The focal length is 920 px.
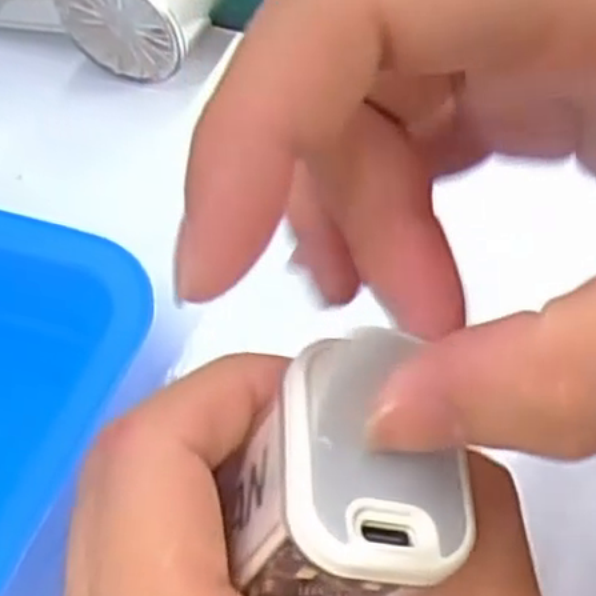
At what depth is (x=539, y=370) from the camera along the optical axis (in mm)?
119

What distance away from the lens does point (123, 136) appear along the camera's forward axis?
1.312 feet

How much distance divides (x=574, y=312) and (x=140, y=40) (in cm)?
30.7

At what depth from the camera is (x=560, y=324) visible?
12.0cm

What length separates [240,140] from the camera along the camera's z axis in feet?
0.38

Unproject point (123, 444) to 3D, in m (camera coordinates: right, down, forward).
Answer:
(-0.027, 0.023, 0.142)

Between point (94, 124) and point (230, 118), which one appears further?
point (94, 124)

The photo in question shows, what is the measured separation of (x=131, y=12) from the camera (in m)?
0.38

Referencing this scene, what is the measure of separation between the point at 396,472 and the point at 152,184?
285 mm

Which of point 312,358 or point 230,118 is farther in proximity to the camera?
point 312,358

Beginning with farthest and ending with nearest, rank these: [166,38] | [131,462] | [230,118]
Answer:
[166,38]
[131,462]
[230,118]

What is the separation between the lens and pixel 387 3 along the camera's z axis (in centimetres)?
11.1

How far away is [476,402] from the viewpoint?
12.3 cm

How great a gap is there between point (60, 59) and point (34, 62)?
12mm

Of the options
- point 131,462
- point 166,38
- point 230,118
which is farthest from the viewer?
point 166,38

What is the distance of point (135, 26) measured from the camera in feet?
1.26

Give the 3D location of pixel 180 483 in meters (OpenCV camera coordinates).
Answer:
(-0.018, 0.029, 0.141)

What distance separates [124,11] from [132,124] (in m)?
0.04

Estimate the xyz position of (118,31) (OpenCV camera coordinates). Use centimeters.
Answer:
(-7.3, -10.8, 39.2)

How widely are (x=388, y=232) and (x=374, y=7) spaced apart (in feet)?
0.12

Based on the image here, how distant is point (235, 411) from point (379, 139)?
5.0 cm

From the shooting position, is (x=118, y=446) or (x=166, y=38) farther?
(x=166, y=38)

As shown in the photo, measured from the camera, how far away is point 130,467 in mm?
140
